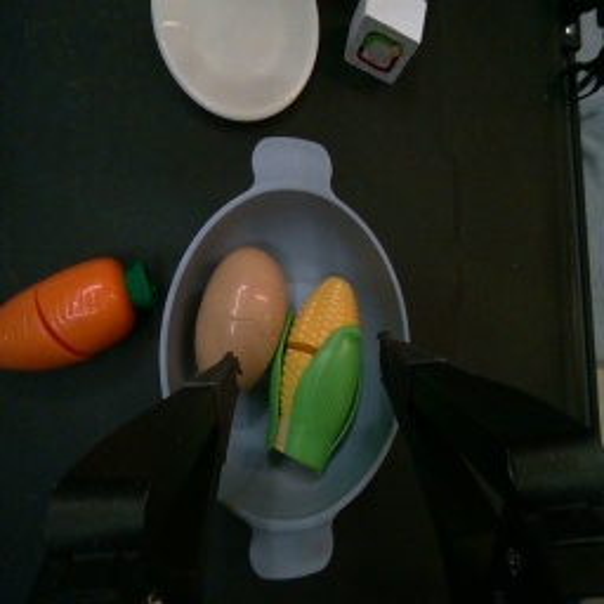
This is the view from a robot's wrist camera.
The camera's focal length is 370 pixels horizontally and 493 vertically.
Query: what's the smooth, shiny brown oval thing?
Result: a toy egg
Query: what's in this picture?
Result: a gripper over a grey two-handled dish holding a toy egg and a toy corn cob, with a toy carrot, a white plate and a small white block nearby on a dark surface.
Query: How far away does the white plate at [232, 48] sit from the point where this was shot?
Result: Around 252 millimeters.
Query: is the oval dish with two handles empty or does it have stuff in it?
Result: it has a couple of toy foods in it.
